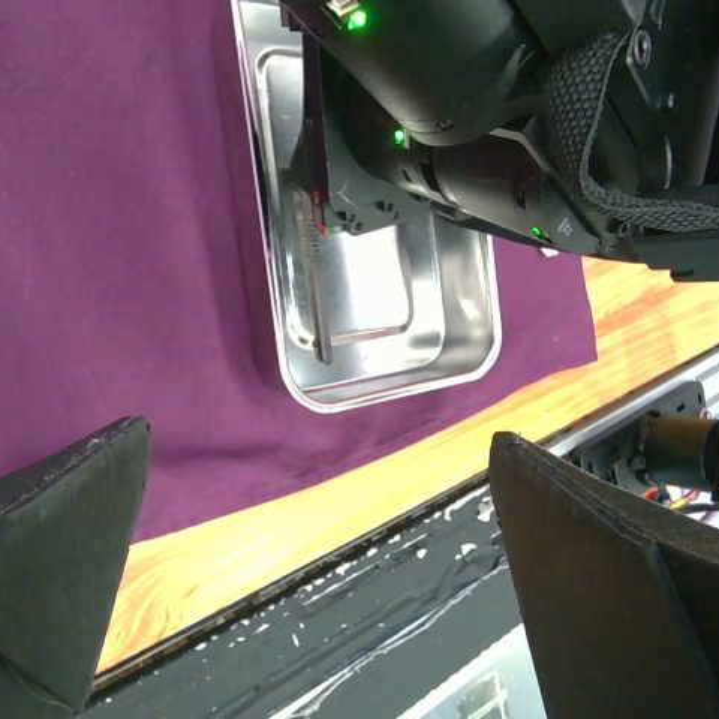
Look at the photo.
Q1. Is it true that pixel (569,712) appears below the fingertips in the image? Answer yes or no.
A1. Yes

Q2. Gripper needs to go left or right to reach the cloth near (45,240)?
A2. Left

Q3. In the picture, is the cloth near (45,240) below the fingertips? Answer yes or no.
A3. No

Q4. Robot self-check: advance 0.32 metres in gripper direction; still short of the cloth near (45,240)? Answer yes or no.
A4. No

